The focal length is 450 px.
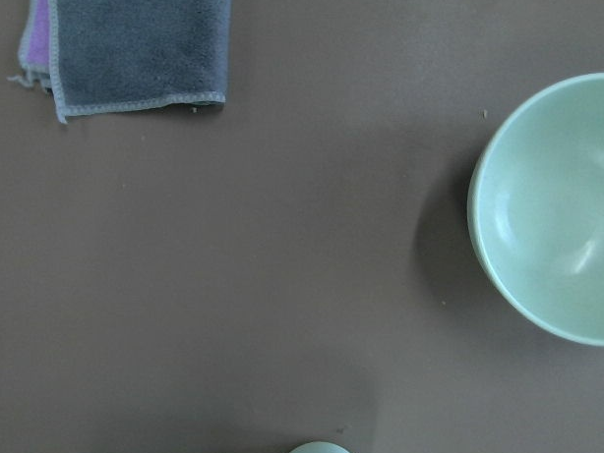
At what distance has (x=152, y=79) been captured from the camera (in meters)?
0.264

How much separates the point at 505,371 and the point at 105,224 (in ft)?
0.849

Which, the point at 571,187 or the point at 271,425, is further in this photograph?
the point at 271,425

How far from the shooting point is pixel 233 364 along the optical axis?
28.0 centimetres

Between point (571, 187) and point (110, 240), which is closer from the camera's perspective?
point (571, 187)

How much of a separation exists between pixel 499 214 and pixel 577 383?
11.5 cm

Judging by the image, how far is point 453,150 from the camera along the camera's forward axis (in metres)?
0.271

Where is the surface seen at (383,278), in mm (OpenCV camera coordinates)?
(49, 31, 275)

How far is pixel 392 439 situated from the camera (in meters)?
0.279

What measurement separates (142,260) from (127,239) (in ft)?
0.053

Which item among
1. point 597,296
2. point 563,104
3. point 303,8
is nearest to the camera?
point 563,104

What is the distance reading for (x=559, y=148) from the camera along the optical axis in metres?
0.251

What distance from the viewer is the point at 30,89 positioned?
0.277 metres

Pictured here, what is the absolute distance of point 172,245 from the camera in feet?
0.912

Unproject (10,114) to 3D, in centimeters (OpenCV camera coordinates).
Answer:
(-18.0, -6.9, 27.8)

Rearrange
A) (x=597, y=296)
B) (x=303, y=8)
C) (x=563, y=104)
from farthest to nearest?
(x=303, y=8)
(x=597, y=296)
(x=563, y=104)

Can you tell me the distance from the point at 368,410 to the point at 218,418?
92 millimetres

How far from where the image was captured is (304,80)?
0.892 ft

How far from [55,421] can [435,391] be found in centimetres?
23.6

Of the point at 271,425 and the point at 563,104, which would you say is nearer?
the point at 563,104

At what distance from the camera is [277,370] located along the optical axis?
279 millimetres

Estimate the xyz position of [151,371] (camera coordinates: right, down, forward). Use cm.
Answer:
(-9.3, 9.0, 28.1)

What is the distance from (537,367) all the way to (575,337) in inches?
2.54
